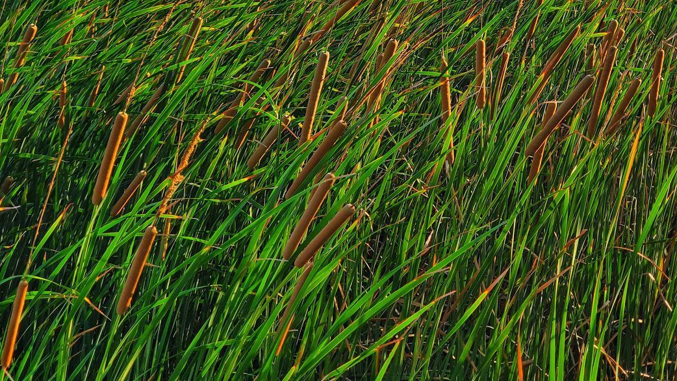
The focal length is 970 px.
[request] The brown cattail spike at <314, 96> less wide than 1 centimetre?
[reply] No.
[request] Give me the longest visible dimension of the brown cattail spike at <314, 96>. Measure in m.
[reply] It's about 0.19 metres long.
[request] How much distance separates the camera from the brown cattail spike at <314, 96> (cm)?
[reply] Around 194 centimetres.
